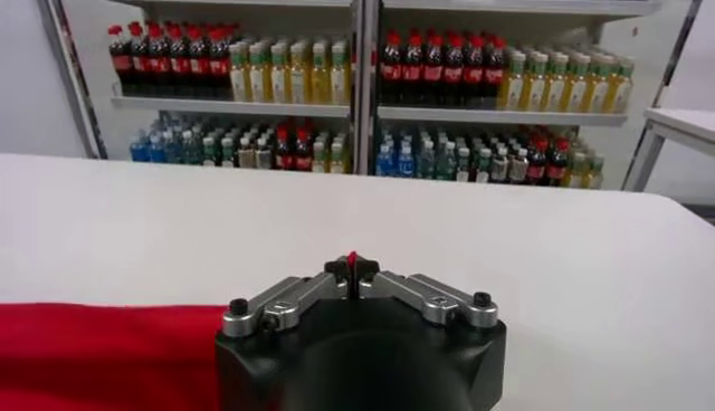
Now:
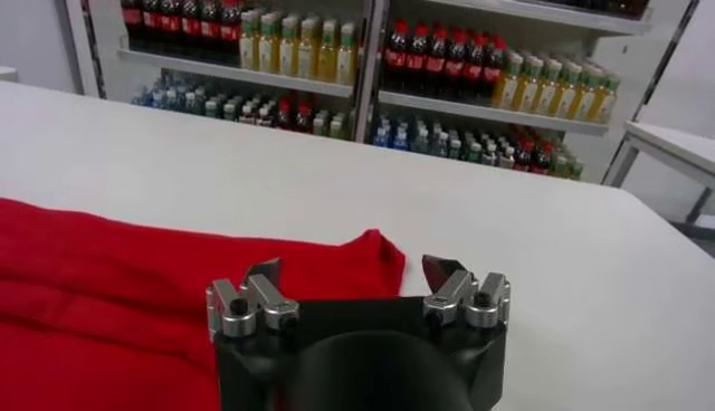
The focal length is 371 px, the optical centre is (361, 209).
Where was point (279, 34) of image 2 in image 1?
[269, 61]
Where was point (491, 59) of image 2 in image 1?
[491, 60]
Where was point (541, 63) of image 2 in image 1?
[545, 57]
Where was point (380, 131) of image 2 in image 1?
[383, 148]
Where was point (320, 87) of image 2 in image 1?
[316, 110]
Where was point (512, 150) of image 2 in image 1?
[524, 151]
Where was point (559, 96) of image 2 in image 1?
[569, 90]
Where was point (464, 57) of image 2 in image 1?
[463, 61]
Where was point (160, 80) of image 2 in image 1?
[157, 122]
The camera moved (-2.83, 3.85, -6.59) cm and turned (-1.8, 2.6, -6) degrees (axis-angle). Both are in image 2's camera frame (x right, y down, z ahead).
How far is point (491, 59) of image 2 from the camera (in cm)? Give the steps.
In image 1: (491, 60)
Lens distortion: small
Corrected for the turn = (491, 60) rotated by (1.8, -2.6, 6) degrees = (489, 62)
Shift in y = 62 - 59 = 3 px, too small to triangulate
Estimated depth ≈ 133.6 cm
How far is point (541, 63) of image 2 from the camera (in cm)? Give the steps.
In image 1: (545, 57)
Lens distortion: small
Corrected for the turn = (545, 57) rotated by (1.8, -2.6, 6) degrees = (542, 66)
Shift in y = 66 - 63 = 3 px, too small to triangulate
Estimated depth ≈ 132.8 cm
